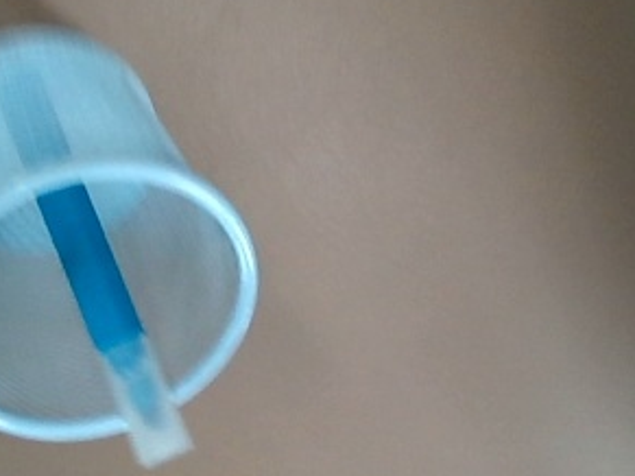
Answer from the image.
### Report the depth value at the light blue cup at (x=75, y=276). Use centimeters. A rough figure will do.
23 centimeters

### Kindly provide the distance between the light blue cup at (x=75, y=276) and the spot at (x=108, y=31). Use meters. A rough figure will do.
0.09 meters

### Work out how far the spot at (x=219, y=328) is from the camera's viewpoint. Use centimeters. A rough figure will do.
25 centimeters

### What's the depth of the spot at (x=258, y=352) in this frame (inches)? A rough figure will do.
15 inches

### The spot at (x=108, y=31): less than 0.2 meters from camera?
no

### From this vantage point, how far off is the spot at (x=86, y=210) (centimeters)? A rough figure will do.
23 centimeters

